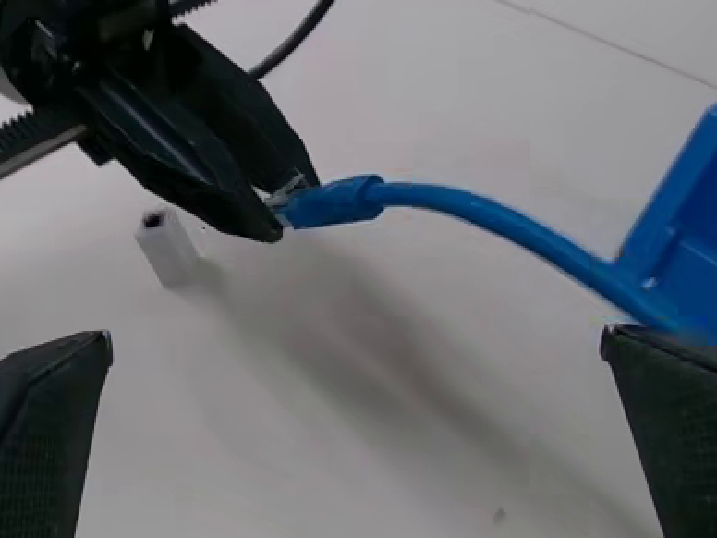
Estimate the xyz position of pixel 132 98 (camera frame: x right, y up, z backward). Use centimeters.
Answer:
(-6.1, 4.5, -19.1)

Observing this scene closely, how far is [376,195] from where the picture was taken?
18.9cm

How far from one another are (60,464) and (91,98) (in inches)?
5.43

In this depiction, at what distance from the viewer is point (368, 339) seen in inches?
11.82

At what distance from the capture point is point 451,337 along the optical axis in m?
0.291

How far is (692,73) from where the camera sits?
0.381 meters

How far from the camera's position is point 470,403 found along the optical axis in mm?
270

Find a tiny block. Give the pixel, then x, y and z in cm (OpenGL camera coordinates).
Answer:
(167, 243), at (-8.8, 1.2, -33.0)

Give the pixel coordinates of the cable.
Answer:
(479,220)

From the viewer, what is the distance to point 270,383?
297 millimetres

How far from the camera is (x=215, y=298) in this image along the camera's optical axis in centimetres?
33.5

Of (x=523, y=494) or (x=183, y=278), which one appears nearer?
(x=523, y=494)

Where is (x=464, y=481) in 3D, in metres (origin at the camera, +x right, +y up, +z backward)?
(0.035, -0.072, -0.250)

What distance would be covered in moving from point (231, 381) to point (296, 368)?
0.091 feet

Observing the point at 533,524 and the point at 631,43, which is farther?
the point at 631,43

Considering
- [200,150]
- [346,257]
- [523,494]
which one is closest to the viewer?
[200,150]

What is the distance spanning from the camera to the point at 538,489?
0.796 feet

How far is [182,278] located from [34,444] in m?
0.282

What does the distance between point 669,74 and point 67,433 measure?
374mm
